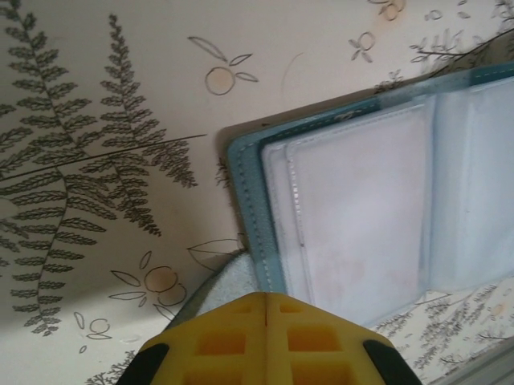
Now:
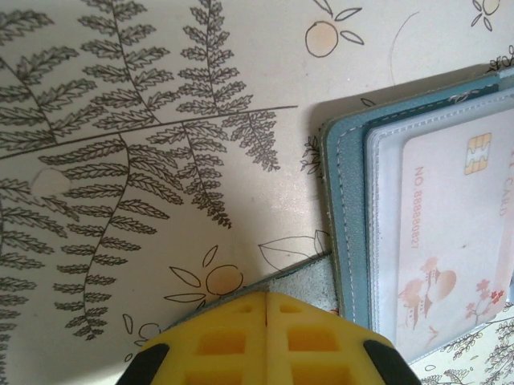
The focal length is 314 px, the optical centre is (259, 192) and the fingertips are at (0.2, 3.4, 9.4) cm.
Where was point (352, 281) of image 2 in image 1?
[268, 270]
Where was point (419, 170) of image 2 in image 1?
[313, 177]
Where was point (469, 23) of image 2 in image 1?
[349, 58]
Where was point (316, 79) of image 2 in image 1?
[219, 112]
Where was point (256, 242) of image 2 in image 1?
[185, 246]
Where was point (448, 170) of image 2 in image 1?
[343, 177]
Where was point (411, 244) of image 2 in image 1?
[314, 238]
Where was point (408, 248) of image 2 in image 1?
[312, 241]
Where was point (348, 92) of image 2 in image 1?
[249, 119]
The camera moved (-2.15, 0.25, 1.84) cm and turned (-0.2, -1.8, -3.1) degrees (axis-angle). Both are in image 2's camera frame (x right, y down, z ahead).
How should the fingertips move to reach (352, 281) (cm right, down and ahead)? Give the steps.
In image 1: (268, 270)
Lens distortion: small
With the camera's turn undone = (268, 270) rotated by (0.2, 1.8, 3.1) degrees = (274, 270)
Parallax in x = 274 - 352 = -78 px
Pixels from centre = 274 - 259 = 15 px
Depth = (focal length * move right - pixels from centre * move ahead) / parallax = (314 * (-2.15) - 15 * 1.84) / (-78) = (-675.1 - 27.6) / (-78) = -702.7 / (-78) = 9.0 cm
Right of the camera = (x - centre x) * depth / focal length = (352 - 259) * 9.0 / 314 = 2.7 cm
Down from the camera = (y - centre y) * depth / focal length = (281 - 192) * 9.0 / 314 = 2.6 cm
Offset = (right, down, depth) - fingertips = (2.7, 2.6, 9.0) - (0.2, 3.4, 9.4) = (2.5, -0.8, -0.4) cm
If I closed now, would that point be between the fingertips? maybe
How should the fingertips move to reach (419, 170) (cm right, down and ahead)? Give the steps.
In image 1: (313, 177)
Lens distortion: small
With the camera's turn undone = (313, 177) rotated by (0.2, 1.8, 3.1) degrees = (324, 179)
Parallax in x = 324 - 419 = -95 px
Pixels from centre = 324 - 259 = 65 px
Depth = (focal length * move right - pixels from centre * move ahead) / parallax = (314 * (-2.15) - 65 * 1.84) / (-95) = (-675.1 - 119.6) / (-95) = -794.7 / (-95) = 8.4 cm
Right of the camera = (x - centre x) * depth / focal length = (419 - 259) * 8.4 / 314 = 4.3 cm
Down from the camera = (y - centre y) * depth / focal length = (170 - 192) * 8.4 / 314 = -0.6 cm
Offset = (right, down, depth) - fingertips = (4.3, -0.6, 8.4) - (0.2, 3.4, 9.4) = (4.1, -4.0, -1.0) cm
If I closed now, would that point be between the fingertips? no
